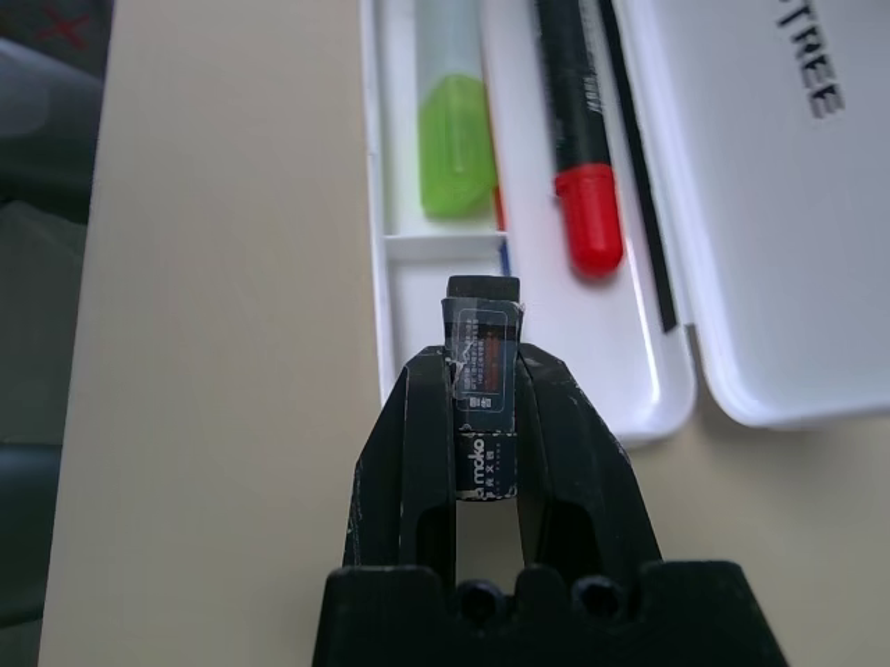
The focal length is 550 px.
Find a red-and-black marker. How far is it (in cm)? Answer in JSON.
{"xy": [586, 181], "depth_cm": 16.3}
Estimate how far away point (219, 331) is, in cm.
15.3
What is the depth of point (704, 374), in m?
0.165
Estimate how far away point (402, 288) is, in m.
0.160
